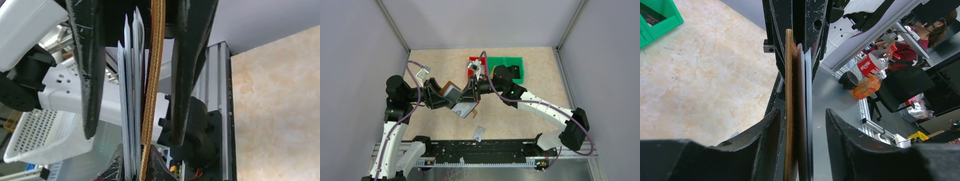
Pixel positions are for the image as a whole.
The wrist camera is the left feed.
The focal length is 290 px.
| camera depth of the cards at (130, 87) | 4.3 inches |
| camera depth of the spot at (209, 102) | 24.6 inches |
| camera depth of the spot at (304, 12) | 25.4 inches |
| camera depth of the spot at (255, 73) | 24.0 inches |
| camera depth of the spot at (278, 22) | 26.5 inches |
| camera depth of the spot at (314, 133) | 18.4 inches |
